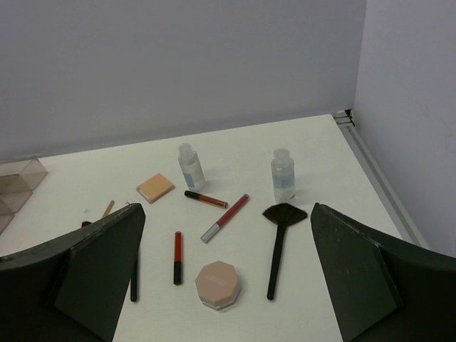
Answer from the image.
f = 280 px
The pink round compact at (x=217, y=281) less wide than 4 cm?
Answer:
no
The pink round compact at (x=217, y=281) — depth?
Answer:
The camera is 41.8 cm from the pink round compact at (x=217, y=281).
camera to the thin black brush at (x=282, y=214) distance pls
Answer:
Somewhere near 52.0 cm.
